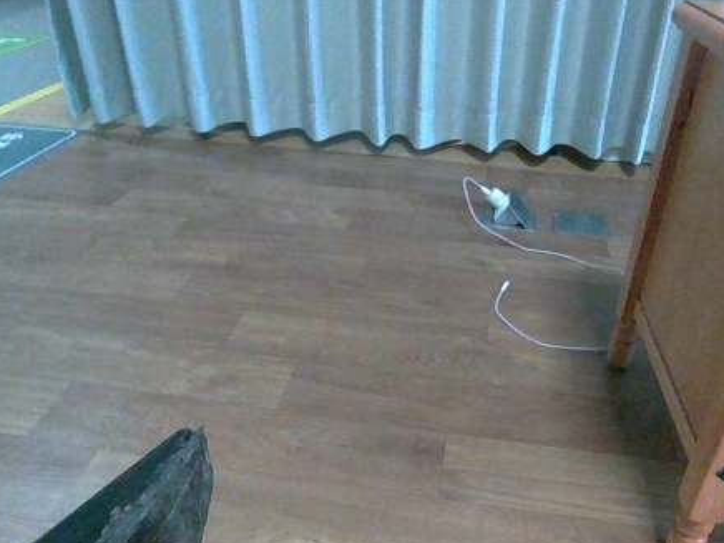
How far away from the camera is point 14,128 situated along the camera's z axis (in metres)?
1.963

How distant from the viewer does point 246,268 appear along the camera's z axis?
4.190 ft

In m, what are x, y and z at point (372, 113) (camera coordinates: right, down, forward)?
(0.031, -0.414, 1.788)

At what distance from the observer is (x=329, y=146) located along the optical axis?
1.865 metres

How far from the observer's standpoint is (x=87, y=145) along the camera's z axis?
1849 mm

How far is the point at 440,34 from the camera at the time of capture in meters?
1.687

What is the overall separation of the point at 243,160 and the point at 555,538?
4.300 ft

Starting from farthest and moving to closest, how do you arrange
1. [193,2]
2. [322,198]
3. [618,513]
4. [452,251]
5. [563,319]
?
[193,2] > [322,198] > [452,251] > [563,319] > [618,513]

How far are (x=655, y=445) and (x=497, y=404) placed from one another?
22.1cm

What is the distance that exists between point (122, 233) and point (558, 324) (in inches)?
35.04

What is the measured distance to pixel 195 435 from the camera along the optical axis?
0.097 metres

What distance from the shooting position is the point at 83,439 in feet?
2.896

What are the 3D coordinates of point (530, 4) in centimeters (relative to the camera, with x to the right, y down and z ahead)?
(41.0, -64.5, 162.6)

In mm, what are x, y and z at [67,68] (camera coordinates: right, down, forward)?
(-788, -540, 1874)

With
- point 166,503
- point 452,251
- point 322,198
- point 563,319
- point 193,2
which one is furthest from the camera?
point 193,2

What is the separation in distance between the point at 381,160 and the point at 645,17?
2.393ft

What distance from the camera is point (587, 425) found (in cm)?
89.0

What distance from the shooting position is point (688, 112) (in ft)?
2.503

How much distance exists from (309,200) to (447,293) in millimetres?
488

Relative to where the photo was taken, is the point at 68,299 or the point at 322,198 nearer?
the point at 68,299

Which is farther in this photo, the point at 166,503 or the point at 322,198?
the point at 322,198

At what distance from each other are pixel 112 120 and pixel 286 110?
0.509 m
